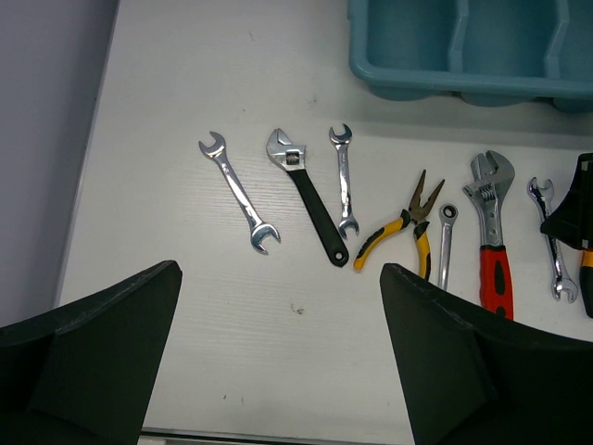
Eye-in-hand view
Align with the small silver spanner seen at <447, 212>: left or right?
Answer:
right
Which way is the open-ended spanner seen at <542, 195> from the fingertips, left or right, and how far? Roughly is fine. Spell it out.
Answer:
right by thirty-two centimetres
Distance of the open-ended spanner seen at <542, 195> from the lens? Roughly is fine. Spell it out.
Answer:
forty-six centimetres
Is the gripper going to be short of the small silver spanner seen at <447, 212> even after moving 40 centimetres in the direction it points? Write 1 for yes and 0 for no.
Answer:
0
